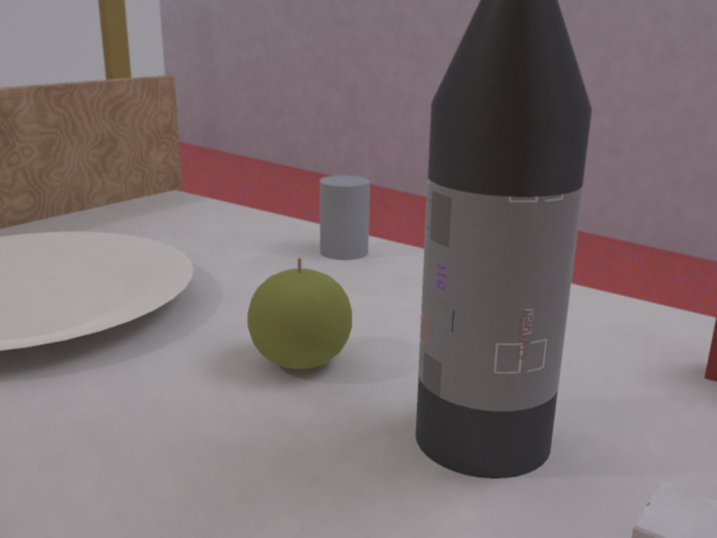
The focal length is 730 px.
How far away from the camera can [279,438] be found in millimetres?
412

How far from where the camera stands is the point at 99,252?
677mm

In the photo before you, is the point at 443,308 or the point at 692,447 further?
the point at 692,447

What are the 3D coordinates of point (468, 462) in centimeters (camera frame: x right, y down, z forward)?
(5.7, 10.0, 37.8)

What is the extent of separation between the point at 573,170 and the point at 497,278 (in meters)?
0.060

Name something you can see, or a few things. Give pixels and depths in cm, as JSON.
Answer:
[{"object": "cylinder", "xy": [344, 217], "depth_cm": 68.9}]

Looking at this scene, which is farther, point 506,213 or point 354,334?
point 354,334

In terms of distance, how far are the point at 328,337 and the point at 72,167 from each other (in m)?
0.509

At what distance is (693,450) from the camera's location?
406mm

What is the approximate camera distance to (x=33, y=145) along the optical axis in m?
0.793

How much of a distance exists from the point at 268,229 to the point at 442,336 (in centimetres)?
46.1

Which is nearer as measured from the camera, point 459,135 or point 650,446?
point 459,135

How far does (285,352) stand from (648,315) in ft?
1.007

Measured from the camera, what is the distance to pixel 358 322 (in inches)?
22.25

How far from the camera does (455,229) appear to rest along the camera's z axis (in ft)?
1.130

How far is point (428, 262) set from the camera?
36.8 centimetres

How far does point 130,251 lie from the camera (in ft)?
2.204

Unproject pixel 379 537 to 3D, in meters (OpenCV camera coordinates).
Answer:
(0.010, 0.123, 0.335)
